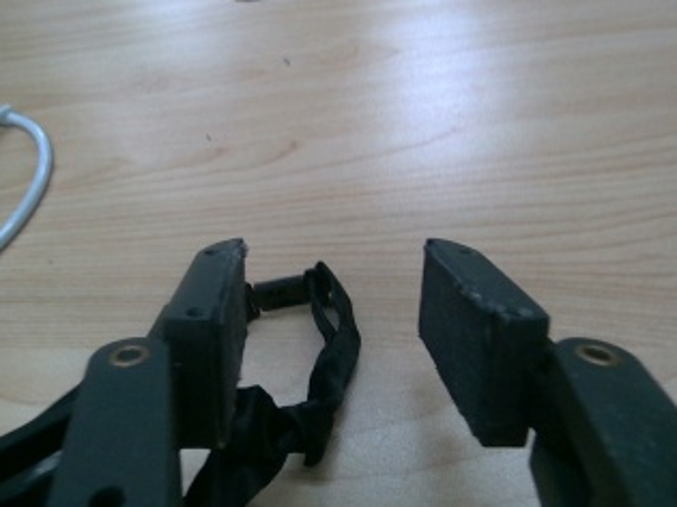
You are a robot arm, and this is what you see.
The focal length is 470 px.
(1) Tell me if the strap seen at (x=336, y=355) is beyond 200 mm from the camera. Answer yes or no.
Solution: no
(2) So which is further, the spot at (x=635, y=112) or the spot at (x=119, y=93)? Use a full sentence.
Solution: Between the spot at (x=635, y=112) and the spot at (x=119, y=93), the one lying at greater depth is the spot at (x=119, y=93).
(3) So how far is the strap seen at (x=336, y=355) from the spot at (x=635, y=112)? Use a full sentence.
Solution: The strap seen at (x=336, y=355) and the spot at (x=635, y=112) are 149 mm apart.
